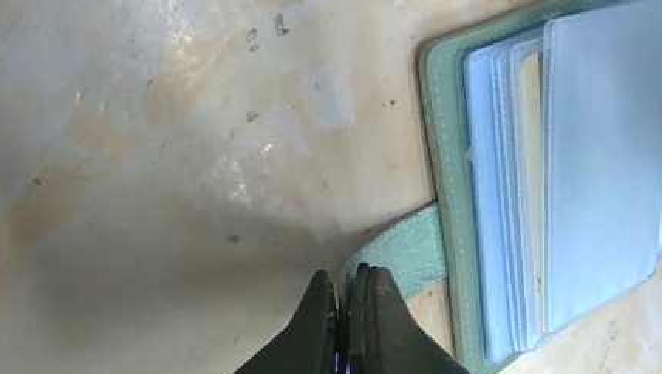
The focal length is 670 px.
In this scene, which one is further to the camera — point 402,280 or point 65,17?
point 402,280

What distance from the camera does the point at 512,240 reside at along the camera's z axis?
18.4cm

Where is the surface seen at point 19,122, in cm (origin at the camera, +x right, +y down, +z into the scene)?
(-5.2, -1.1, 11.2)

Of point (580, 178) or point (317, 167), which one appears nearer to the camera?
point (317, 167)

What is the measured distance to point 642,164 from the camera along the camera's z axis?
8.22 inches

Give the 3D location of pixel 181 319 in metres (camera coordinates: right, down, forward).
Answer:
(-0.031, 0.027, 0.139)

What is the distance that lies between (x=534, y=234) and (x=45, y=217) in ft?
0.421

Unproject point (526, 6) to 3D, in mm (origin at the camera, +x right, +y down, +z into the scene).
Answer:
(52, -48, 175)

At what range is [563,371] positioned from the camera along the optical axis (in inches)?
9.12

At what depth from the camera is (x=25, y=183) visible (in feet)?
0.377

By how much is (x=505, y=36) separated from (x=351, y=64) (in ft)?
0.155

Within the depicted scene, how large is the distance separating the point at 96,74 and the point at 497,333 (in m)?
0.131

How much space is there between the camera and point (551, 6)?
0.589 ft

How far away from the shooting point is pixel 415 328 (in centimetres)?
11.2

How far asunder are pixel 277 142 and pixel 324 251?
0.097ft

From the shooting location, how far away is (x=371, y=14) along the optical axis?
0.148 m

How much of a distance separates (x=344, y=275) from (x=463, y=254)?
3.8 centimetres

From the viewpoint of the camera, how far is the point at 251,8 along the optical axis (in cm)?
13.1

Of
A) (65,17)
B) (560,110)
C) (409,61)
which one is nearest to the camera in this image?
(65,17)

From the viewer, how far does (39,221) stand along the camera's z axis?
0.386 feet

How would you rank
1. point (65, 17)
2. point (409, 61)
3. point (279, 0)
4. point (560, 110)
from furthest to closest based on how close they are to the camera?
1. point (560, 110)
2. point (409, 61)
3. point (279, 0)
4. point (65, 17)

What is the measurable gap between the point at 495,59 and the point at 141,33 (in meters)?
0.088

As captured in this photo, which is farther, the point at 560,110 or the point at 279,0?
the point at 560,110
